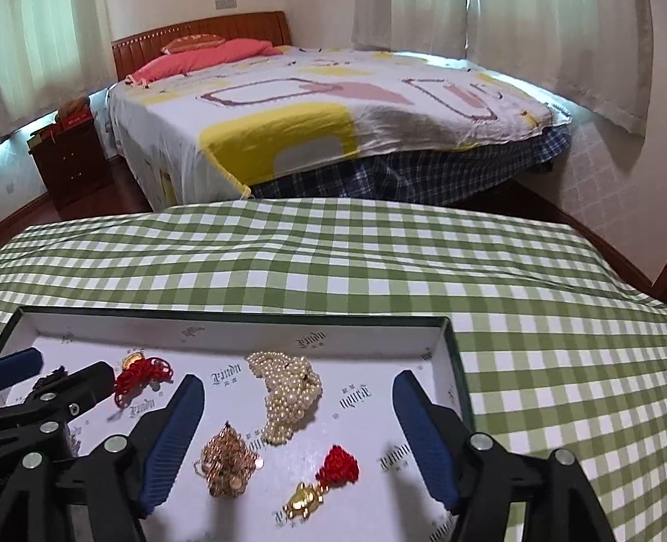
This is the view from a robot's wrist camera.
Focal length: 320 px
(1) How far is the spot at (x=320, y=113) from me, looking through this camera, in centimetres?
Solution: Roughly 39.3cm from the viewpoint.
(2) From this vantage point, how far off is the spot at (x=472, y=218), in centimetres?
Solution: Looks like 35.1cm.
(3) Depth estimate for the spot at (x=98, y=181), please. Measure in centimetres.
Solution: It's roughly 155.3cm from the lens.
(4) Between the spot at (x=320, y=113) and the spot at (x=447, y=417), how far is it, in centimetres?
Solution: 40.4cm or so.
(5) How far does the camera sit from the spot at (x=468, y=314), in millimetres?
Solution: Approximately 208mm.
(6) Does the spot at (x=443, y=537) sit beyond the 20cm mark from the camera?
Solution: No.
